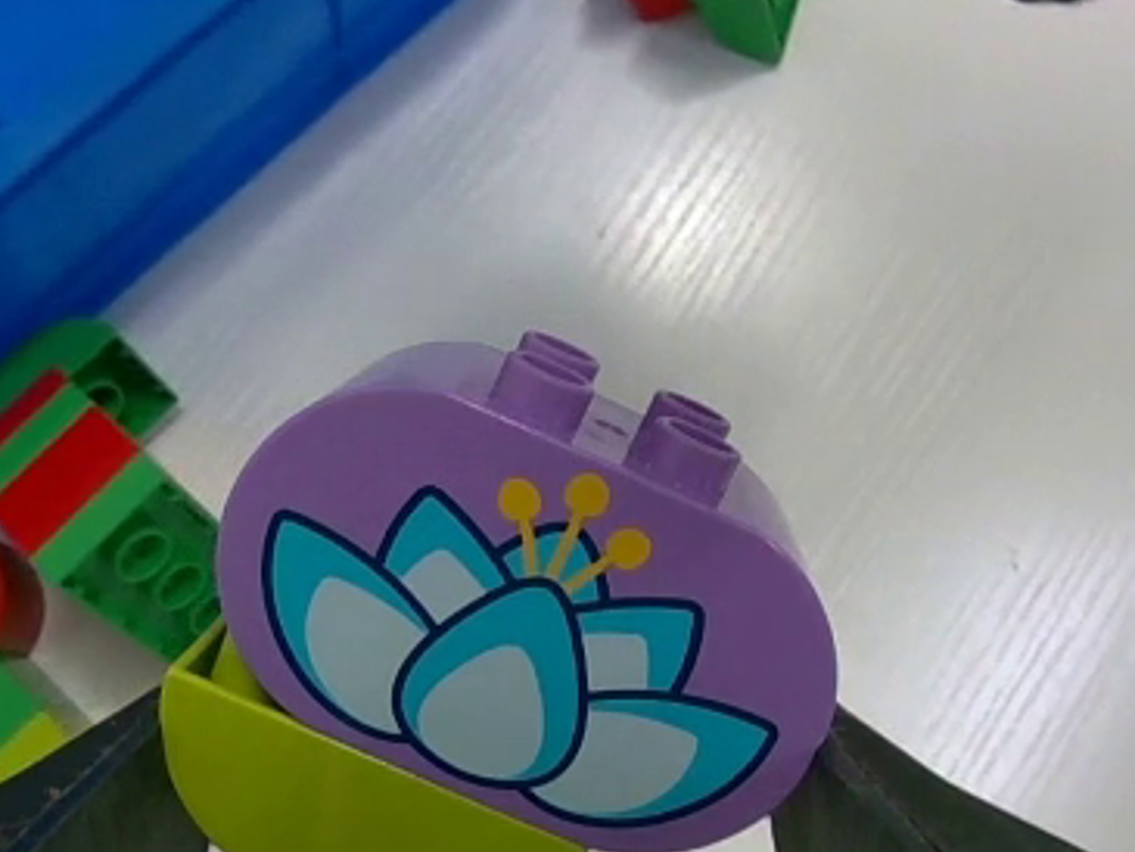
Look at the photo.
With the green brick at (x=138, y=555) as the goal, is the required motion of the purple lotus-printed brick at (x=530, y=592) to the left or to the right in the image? left
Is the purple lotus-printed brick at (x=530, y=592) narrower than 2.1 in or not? yep
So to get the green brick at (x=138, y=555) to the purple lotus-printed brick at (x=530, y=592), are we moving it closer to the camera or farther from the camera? closer
